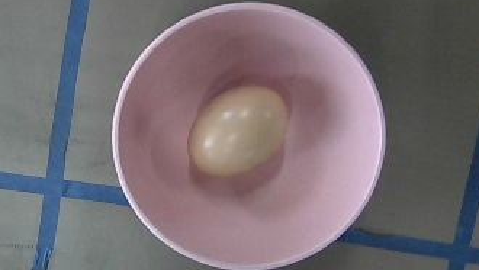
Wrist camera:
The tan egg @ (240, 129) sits 358 mm from the camera.
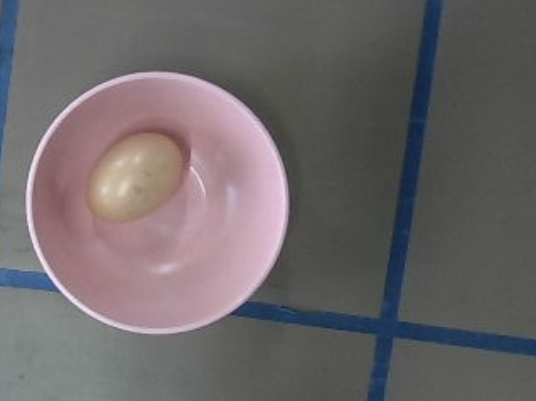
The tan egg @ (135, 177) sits 422 mm from the camera.
